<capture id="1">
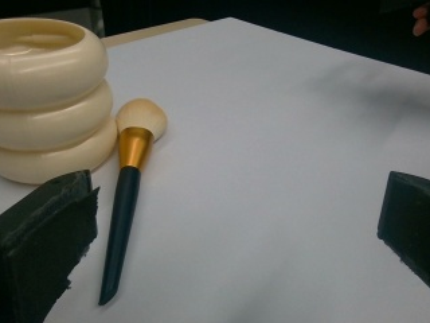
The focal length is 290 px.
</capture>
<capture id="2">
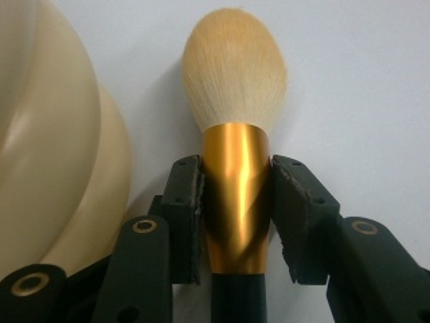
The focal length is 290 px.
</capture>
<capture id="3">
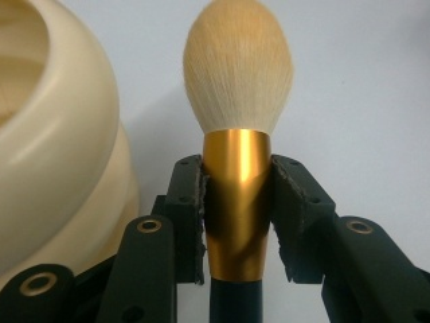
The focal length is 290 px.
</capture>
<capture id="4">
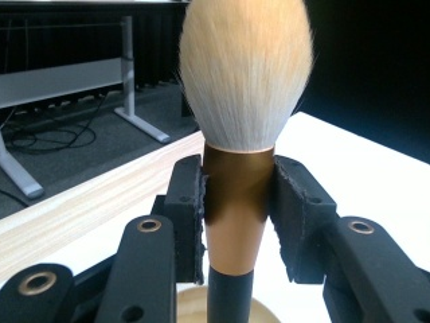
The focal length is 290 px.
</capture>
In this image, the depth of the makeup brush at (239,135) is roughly 3.5 in.
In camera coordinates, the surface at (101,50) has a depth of 69.1 in.
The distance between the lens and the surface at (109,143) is 64.5 in.
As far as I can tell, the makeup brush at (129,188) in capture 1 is 8.2 in from the camera.
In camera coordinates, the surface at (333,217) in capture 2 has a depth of 2.6 in.
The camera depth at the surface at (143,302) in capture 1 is 6.4 in.
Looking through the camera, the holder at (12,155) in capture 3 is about 2.3 in away.
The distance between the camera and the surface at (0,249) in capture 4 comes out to 11.2 in.
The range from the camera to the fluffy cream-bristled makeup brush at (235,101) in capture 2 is 3.6 in.
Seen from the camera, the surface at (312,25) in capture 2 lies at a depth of 5.9 in.
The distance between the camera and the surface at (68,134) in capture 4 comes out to 65.1 in.
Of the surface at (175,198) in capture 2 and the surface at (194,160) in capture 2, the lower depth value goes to the surface at (175,198) in capture 2.
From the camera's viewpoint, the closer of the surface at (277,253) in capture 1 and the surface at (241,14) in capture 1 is the surface at (277,253) in capture 1.
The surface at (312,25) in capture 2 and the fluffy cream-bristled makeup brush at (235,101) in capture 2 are 3.5 in apart.
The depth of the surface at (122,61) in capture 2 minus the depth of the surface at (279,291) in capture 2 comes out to 1.5 in.
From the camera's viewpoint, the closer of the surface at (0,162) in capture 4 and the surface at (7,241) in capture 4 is the surface at (7,241) in capture 4.
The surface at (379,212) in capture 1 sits 9.5 in from the camera.
